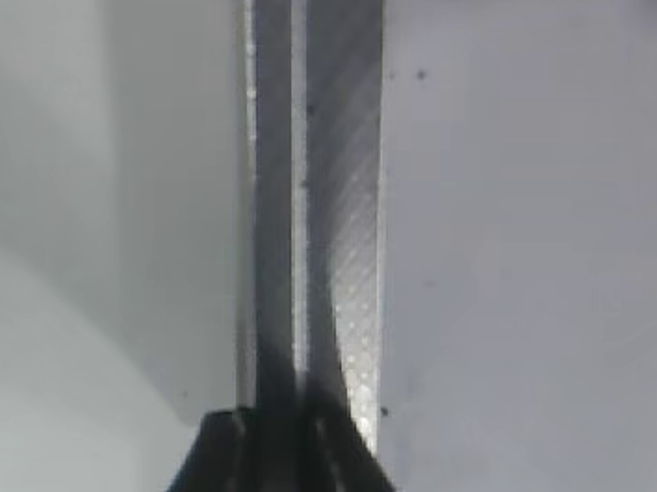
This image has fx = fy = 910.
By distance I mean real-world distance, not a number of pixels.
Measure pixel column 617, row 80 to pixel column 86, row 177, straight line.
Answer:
About 8 centimetres.
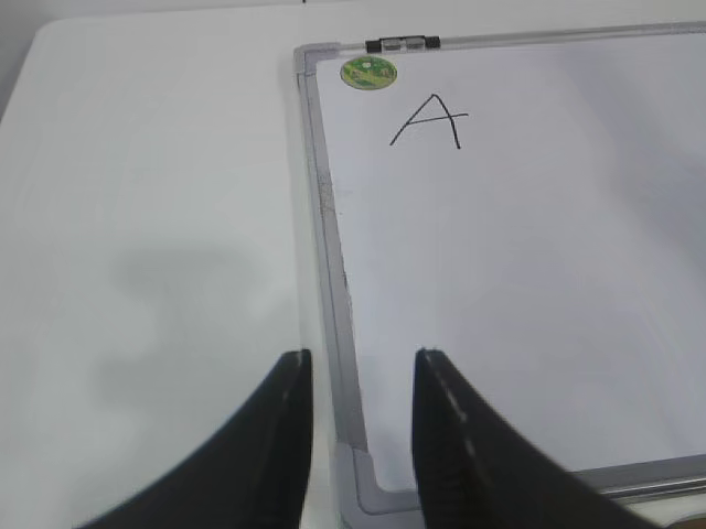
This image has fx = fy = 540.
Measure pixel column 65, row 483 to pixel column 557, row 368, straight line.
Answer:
About 32 centimetres.
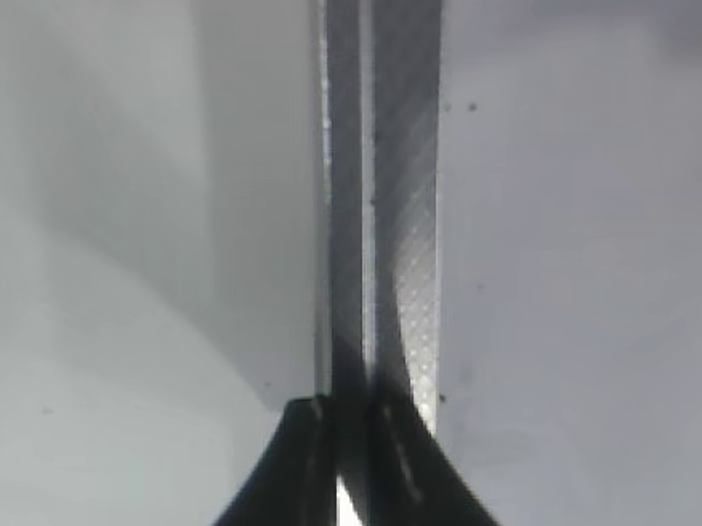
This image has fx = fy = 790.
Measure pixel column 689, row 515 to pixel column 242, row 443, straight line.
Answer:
About 9 centimetres.
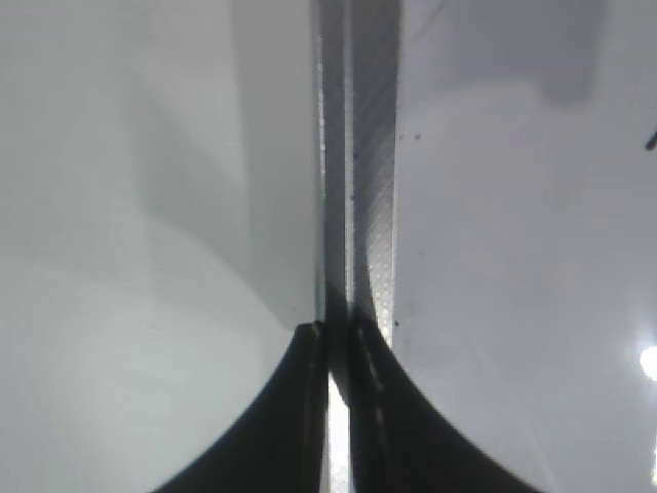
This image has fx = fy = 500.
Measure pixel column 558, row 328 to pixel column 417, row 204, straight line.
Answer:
About 6 centimetres.
